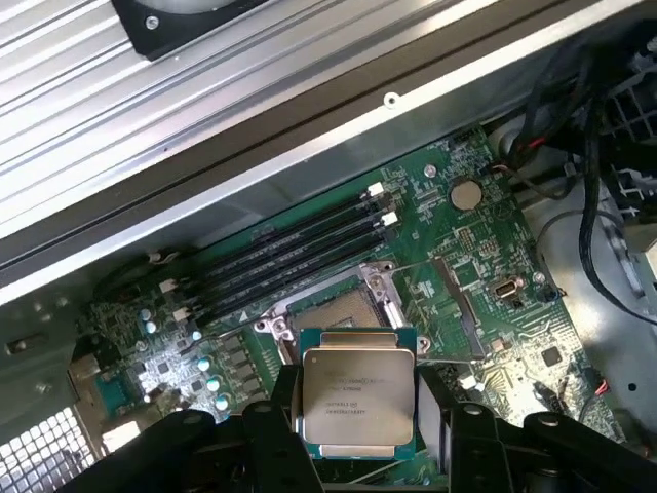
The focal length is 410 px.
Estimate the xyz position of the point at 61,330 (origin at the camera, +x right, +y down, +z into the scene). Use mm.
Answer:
(-150, 44, 225)

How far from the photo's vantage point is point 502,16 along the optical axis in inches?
4.72

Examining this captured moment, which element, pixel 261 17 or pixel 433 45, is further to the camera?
pixel 261 17

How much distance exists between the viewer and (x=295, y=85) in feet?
0.985

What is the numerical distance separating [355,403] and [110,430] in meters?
0.197

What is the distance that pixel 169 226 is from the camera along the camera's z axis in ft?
0.420

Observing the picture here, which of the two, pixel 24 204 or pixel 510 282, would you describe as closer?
pixel 510 282

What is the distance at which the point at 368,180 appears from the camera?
0.274 meters

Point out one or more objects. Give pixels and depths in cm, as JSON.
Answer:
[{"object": "green motherboard", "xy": [484, 263], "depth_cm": 27.2}]

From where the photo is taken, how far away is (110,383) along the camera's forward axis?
0.277 meters

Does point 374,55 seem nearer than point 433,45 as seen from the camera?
No

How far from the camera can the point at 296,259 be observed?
0.890 ft

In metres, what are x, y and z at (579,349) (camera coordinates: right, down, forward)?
(0.169, 0.066, 0.269)

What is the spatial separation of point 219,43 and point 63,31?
12.1 centimetres

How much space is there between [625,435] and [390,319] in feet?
0.625

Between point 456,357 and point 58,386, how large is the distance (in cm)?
24.7

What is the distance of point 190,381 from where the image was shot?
0.281m

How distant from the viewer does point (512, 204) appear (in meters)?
0.271
